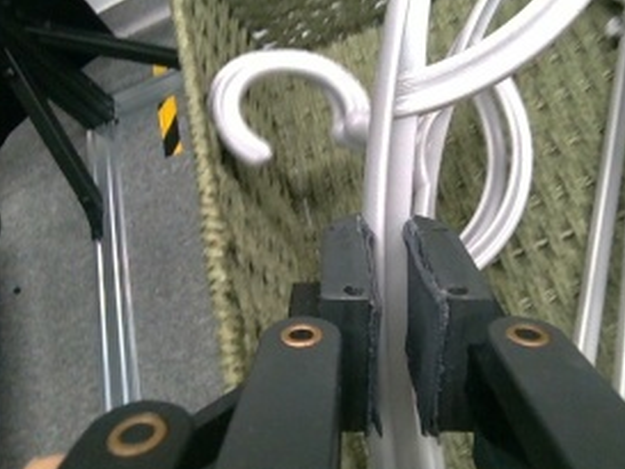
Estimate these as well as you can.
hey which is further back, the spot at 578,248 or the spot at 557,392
The spot at 578,248
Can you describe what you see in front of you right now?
My black gripper jaws are closed around a pale, glossy rod, with curved, hook-shaped pieces of the same colour near it. Behind them is a woven olive-green basket. To the left I can see a grey floor with a metal rail, some black framework and a bit of yellow-and-black striped tape.
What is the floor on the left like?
Grey and carpet-like
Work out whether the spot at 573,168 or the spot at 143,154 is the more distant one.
The spot at 143,154
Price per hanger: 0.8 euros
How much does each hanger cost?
0.8 euros
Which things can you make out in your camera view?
I can see my black gripper, pale hooked pieces and rods, a green woven basket, a metal rail, black framework and striped tape.
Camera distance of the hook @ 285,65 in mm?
213 mm
